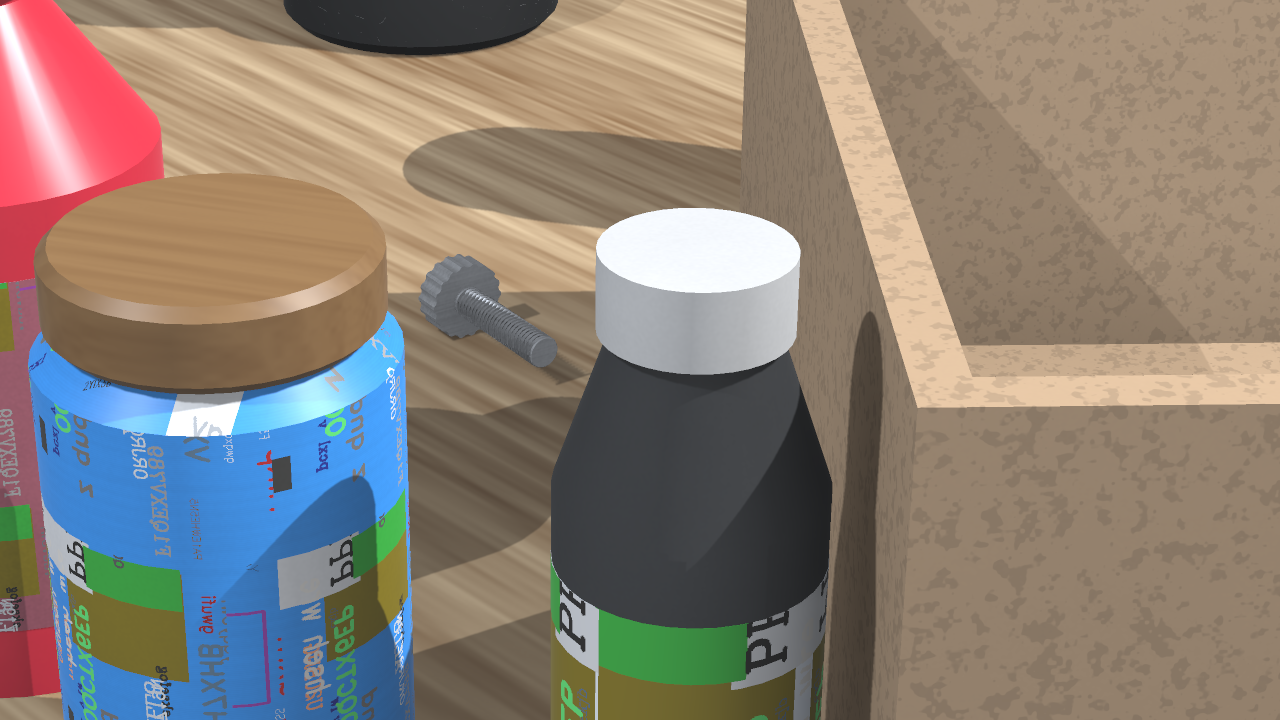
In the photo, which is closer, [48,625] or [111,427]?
[111,427]

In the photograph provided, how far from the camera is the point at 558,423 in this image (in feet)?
2.002

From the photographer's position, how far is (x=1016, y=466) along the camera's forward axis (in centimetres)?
36.8

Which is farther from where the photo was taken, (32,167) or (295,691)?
(32,167)

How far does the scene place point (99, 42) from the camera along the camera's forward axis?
0.830m

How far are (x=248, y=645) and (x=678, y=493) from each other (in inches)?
3.28

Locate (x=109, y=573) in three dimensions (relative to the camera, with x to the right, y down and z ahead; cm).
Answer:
(-8.5, 3.4, 42.3)

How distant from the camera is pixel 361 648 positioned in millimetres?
439

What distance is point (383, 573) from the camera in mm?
438

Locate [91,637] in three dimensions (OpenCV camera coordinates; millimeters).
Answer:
(-90, 45, 433)

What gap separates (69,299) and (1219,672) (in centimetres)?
18.2

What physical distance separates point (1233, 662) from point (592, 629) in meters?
0.095

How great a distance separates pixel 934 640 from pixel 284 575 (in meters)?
0.107

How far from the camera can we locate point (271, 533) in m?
0.418

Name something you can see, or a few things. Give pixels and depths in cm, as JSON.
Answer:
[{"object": "bottle", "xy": [691, 485], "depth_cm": 38.6}]

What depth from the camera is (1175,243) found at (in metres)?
0.633

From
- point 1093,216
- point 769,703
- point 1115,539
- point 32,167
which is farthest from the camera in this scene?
point 1093,216

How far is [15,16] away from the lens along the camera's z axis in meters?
0.471
